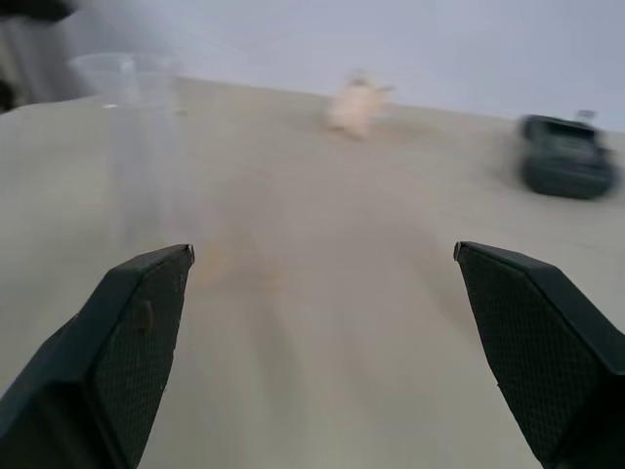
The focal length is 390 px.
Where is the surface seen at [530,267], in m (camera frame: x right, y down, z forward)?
(0.043, 0.006, 0.074)

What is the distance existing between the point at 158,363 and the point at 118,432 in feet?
0.06

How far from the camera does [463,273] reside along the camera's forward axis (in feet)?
0.32

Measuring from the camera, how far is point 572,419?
61 millimetres

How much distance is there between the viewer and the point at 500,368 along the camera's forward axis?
0.261 feet

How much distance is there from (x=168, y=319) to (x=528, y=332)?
72 millimetres

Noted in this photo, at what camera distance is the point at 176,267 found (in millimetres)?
89

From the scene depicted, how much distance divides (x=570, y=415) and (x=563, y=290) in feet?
0.07

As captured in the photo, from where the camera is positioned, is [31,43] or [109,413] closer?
[109,413]

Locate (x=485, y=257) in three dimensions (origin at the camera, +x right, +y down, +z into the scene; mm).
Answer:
(40, 5, 87)

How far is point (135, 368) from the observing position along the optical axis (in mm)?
66

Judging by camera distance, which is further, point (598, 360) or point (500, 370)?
point (500, 370)

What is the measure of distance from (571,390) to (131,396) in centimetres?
7.2

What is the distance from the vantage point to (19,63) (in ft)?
2.84

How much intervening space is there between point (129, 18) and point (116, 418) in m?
0.97

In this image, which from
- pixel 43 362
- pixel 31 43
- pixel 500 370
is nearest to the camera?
pixel 43 362

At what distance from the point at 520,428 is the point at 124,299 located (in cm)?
7.6

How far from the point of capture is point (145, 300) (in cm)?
7.0

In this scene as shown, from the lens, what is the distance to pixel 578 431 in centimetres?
6.0

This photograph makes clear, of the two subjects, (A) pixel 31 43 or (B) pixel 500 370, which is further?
(A) pixel 31 43

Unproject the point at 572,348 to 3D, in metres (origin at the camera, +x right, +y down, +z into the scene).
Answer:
(0.042, 0.018, 0.060)

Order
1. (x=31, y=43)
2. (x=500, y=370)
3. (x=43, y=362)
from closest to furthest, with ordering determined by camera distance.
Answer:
1. (x=43, y=362)
2. (x=500, y=370)
3. (x=31, y=43)

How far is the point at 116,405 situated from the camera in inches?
2.37
